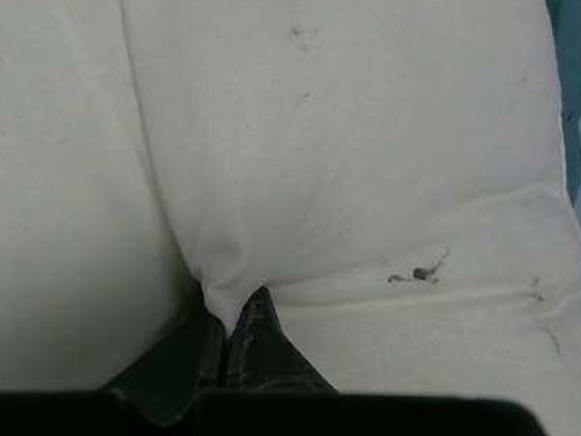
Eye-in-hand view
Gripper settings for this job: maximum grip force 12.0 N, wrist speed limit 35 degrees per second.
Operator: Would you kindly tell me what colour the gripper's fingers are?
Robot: Black or very dark grey
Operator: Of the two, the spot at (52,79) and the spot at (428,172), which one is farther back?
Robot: In this photo, of the spot at (52,79) and the spot at (428,172), the more distant one is the spot at (428,172).
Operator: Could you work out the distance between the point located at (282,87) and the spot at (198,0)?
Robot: From the point located at (282,87) to the spot at (198,0) it is 2.9 centimeters.
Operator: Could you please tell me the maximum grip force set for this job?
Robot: 12.0 N
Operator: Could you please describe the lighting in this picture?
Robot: Rather dim, with shadow near the bottom
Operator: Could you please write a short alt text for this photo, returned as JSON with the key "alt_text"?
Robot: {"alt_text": "Dark gripper fingers pinching a fold of pale fabric with a few dark marks on it"}
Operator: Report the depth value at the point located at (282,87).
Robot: The depth of the point located at (282,87) is 14.2 centimeters.
